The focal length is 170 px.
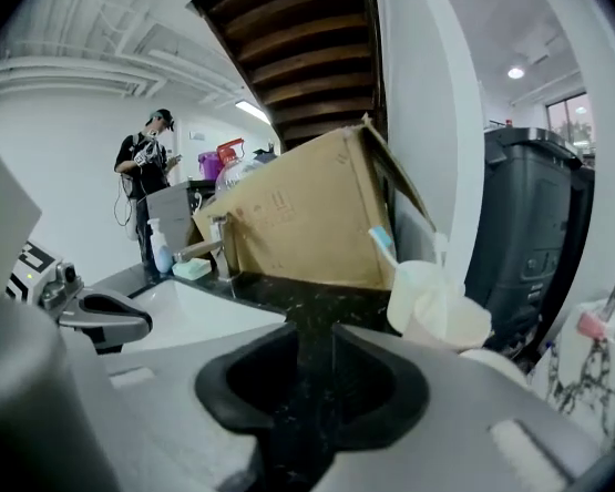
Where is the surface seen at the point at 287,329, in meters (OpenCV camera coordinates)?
(-0.013, 0.052, 0.098)

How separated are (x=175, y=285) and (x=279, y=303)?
1.081ft

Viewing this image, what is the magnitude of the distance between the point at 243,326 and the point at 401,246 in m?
1.204

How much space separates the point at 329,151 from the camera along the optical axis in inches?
9.17

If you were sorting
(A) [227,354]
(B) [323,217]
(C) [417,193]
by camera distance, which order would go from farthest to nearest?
(B) [323,217], (C) [417,193], (A) [227,354]

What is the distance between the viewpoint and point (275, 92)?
54.30 inches

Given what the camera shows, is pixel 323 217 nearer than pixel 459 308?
No

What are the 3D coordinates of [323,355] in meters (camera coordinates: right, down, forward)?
(0.020, 0.149, 0.204)

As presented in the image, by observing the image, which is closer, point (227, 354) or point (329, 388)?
point (227, 354)

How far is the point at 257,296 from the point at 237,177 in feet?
1.382

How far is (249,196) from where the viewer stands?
0.344m

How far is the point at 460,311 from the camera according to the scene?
125mm

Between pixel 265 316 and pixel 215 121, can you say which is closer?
pixel 265 316

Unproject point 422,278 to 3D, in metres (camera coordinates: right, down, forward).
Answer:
(0.159, 0.046, 0.201)

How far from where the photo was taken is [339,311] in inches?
11.21

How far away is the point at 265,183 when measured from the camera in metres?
0.310

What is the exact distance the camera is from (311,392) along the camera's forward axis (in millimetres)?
155

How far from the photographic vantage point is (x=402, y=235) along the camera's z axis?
1128 mm

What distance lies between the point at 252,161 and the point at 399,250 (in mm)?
1173

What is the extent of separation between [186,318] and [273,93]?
208.7 cm

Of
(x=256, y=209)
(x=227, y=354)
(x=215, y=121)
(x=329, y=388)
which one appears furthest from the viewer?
(x=215, y=121)

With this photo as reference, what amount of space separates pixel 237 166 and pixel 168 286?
45.5cm

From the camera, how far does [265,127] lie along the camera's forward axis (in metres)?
2.985
